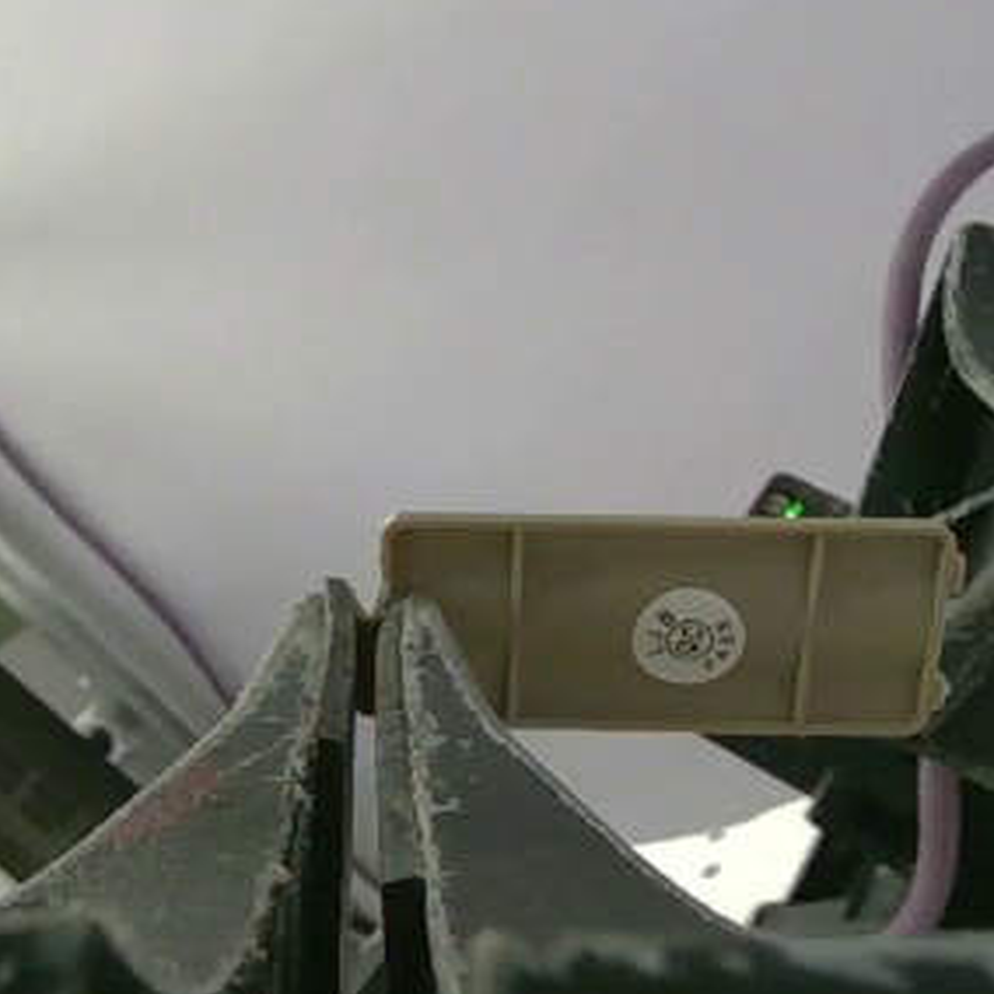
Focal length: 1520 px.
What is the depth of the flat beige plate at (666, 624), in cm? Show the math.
Real span ≈ 2.2 cm
Edges: (670, 727), (675, 518)
Span in pixels = √((675 - 670)² + (727 - 518)²) = 209 px
Distance from the camera = focal length × real span / span in pixels = 1520 × 2.2 / 209 = 16.0 cm
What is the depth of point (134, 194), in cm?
84.4
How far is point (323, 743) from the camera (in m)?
0.10
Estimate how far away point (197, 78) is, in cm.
81.3
